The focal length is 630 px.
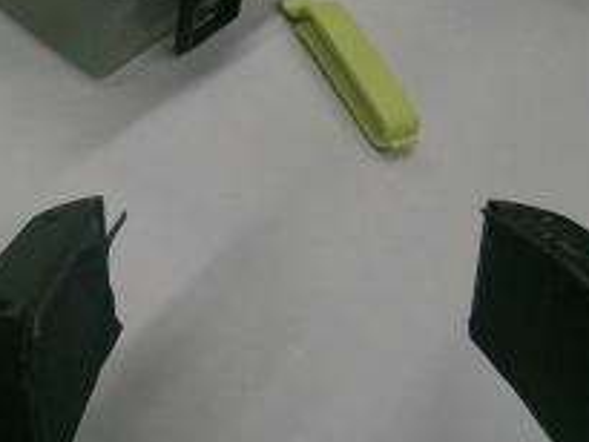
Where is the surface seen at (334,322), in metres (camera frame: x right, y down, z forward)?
(0.009, 0.025, 0.154)

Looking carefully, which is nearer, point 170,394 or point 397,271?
point 170,394

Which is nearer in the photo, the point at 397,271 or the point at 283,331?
the point at 283,331

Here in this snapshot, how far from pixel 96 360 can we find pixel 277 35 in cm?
14.0

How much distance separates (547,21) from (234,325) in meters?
0.20

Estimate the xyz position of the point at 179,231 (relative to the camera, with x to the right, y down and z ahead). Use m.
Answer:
(-0.029, 0.003, 0.153)

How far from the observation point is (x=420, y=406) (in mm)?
150

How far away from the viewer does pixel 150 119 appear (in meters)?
0.17

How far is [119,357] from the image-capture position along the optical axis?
0.428 feet

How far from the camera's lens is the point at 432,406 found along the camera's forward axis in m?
0.15

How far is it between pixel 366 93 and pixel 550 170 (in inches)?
2.79

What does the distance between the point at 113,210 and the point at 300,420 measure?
0.217ft

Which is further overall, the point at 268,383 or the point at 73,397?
the point at 268,383

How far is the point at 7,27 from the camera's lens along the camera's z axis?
0.17 metres

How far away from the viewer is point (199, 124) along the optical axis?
173 millimetres

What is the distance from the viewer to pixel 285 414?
137mm

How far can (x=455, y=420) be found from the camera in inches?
5.94

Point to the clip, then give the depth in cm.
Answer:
[354,70], 19.0 cm
